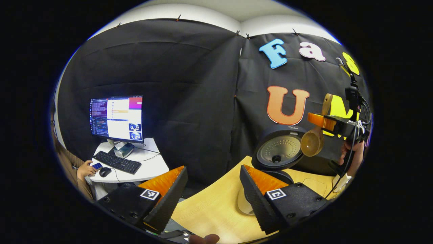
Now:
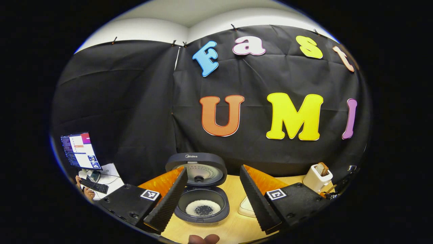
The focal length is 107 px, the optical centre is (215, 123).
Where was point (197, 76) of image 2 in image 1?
[264, 66]
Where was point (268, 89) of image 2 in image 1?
[328, 90]
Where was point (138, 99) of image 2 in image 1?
[203, 76]
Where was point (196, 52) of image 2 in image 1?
[262, 45]
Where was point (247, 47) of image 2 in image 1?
[311, 52]
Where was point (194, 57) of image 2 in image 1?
[261, 49]
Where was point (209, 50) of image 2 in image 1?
[277, 46]
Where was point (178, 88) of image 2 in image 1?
[244, 73]
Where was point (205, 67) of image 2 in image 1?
[273, 60]
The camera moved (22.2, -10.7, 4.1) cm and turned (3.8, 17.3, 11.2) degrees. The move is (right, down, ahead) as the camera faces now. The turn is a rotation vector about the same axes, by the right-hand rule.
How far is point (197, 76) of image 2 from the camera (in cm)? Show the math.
Same point in image 1: (264, 66)
Lens distortion: too large to triangulate
Depth by eye: about 78.3 cm
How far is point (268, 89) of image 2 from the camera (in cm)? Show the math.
Same point in image 1: (328, 90)
Lens distortion: too large to triangulate
Depth by eye: about 49.9 cm
